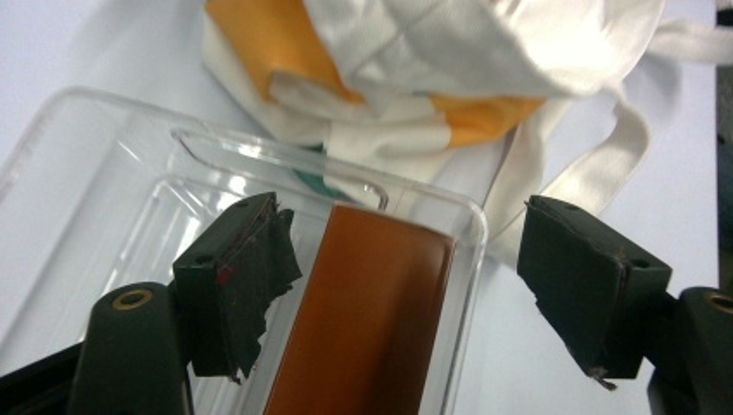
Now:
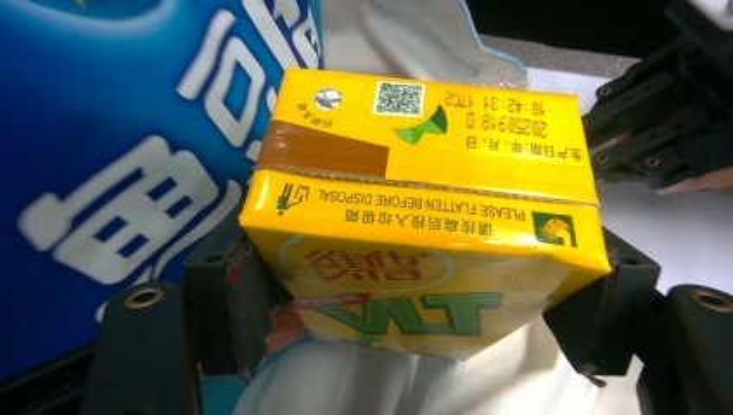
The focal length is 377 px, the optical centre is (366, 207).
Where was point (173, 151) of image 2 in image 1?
out of view
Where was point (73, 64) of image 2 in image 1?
out of view
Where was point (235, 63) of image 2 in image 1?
out of view
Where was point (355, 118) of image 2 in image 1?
out of view
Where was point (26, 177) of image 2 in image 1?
out of view
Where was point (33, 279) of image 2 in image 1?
on the gripper
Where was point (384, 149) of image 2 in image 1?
out of view
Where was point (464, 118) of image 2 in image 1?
out of view
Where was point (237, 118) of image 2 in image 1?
out of view
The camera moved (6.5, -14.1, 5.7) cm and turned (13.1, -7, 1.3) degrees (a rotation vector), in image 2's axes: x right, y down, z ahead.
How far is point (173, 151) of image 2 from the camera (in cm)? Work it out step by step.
In image 1: out of view, so can't triangulate
Depth by eye ≈ 8.1 cm
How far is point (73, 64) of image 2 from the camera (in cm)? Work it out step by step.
In image 1: out of view, so can't triangulate
Depth by eye ≈ 6.2 cm
